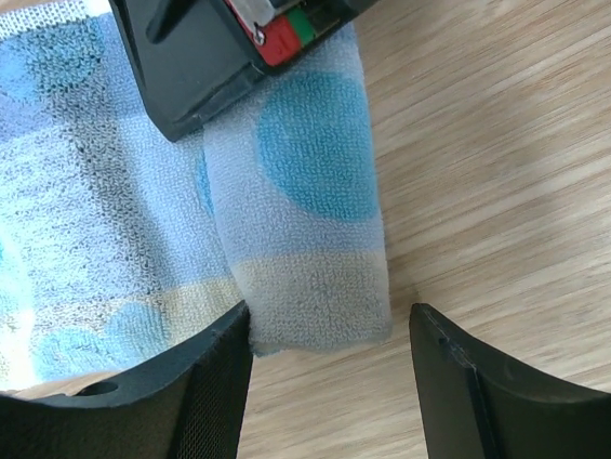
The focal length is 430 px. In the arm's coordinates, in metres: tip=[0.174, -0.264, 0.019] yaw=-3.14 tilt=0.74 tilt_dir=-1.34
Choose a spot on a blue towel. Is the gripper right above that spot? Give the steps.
Blue towel: at (135, 235)
Where the gripper would land: (337, 314)
Error right in the image ≈ -0.073 m
Error up in the image ≈ 0.027 m
Image right, in the arm's axes = (cos(yaw), sin(yaw)) = (cos(-3.14), sin(-3.14)) = (-1.000, -0.002)
Image up, in the arm's axes = (-sin(yaw), cos(yaw)) = (0.002, -1.000)
Move = error right · image right + error up · image up = -0.073 · (-1.000, -0.002) + 0.027 · (0.002, -1.000) = (0.073, -0.027) m
Target = tip + move = (0.174, -0.264) + (0.073, -0.027) = (0.247, -0.291) m
Length of the move = √(0.073² + (-0.027)²) = 0.078 m
Lined up (within 0.02 m)? 0.078 ≥ 0.02, so no
